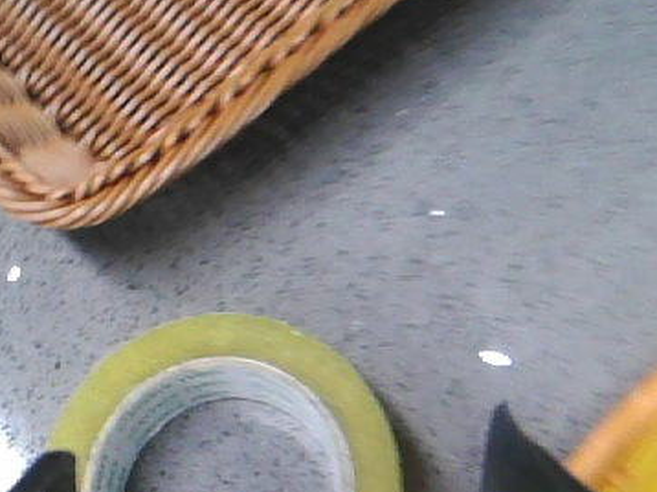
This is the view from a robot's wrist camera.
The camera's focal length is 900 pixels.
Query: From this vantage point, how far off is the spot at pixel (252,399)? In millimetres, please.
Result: about 323 mm
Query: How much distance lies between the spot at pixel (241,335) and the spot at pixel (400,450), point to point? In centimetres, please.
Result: about 7.9 cm
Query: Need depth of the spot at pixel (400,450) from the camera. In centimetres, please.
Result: about 32.3 cm
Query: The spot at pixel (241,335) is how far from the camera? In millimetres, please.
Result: about 286 mm
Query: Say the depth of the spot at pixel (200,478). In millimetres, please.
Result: about 317 mm
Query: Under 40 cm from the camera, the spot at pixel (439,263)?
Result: yes
